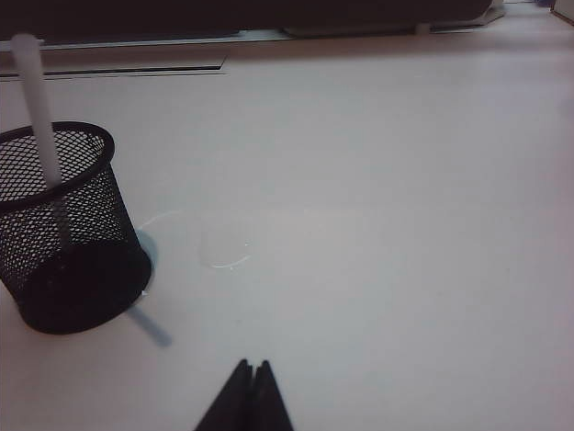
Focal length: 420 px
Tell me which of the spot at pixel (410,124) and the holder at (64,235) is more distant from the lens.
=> spot at pixel (410,124)
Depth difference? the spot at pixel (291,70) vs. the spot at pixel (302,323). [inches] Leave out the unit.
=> 13.8
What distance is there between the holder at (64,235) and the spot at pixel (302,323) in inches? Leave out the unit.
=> 5.7
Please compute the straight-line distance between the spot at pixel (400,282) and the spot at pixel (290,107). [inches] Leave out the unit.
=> 11.6
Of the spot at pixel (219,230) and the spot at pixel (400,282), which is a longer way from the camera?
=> spot at pixel (219,230)
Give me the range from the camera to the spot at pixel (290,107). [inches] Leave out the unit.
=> 19.7
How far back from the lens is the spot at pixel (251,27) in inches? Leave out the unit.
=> 27.9
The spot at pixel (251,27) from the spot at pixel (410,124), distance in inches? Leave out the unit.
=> 15.5
